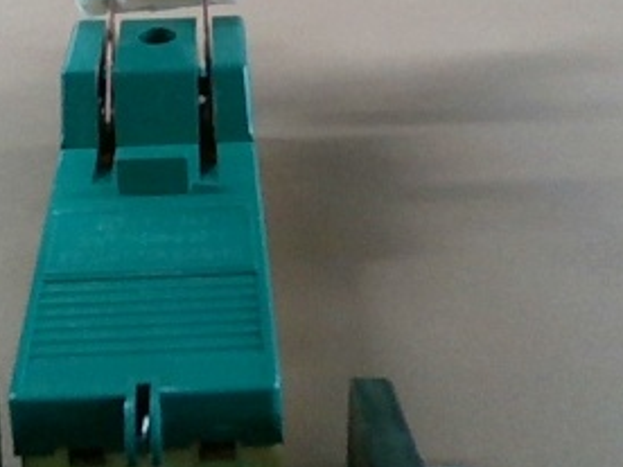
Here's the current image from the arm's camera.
> Which is further into the scene, pixel [132, 188] or pixel [378, 289]?
pixel [378, 289]
> What distance is pixel [490, 380] from the camera at? Answer in cm. No need to be exact. Number only.
18
> How much more depth does pixel [378, 359] have than pixel [206, 285]? Answer in cm. No need to be exact. Number only.
3
> Pixel [7, 357] — depth? Answer in cm. No need to be exact. Number only.
18
> Quick one: depth of pixel [330, 314]? Answer in cm. No need to be exact. Number only.
20
> how far between pixel [378, 289] and pixel [206, 285]
Answer in cm. No need to be exact. Number only.
6
> What's the 3D distance pixel [378, 359] to pixel [7, 357]? Answer in cm. No need to be exact. Number only.
8
